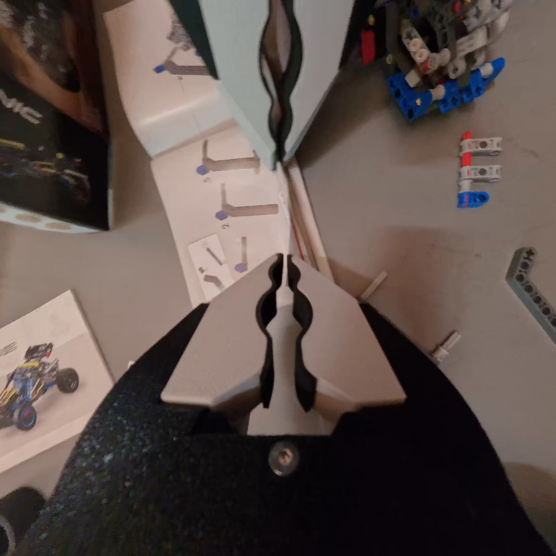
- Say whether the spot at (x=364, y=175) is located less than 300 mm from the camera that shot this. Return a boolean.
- true
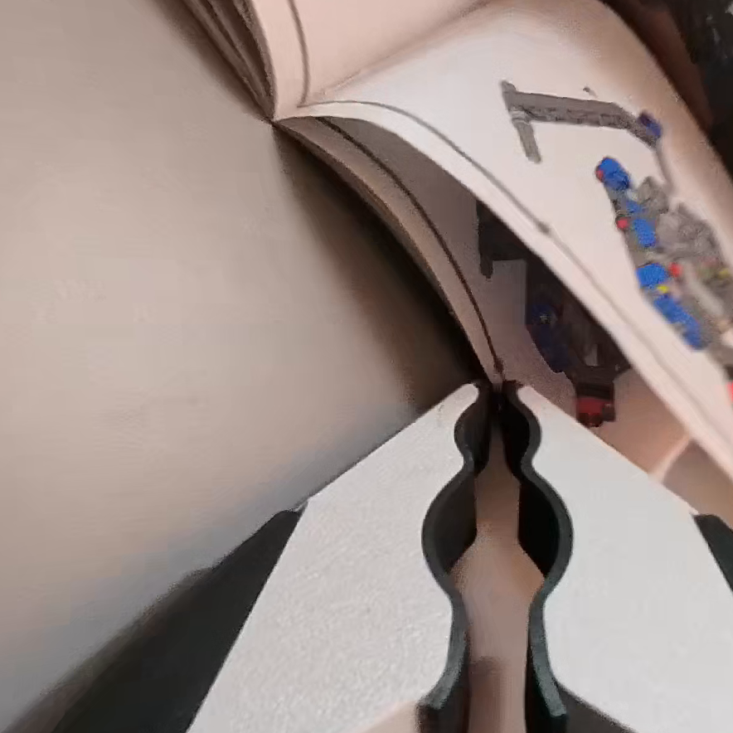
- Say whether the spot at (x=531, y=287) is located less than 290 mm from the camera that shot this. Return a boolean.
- true
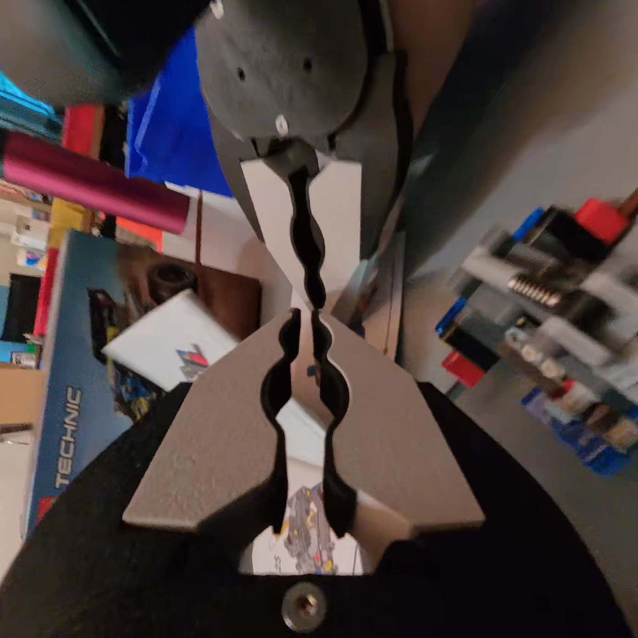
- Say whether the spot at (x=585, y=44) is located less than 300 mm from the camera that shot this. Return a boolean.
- true
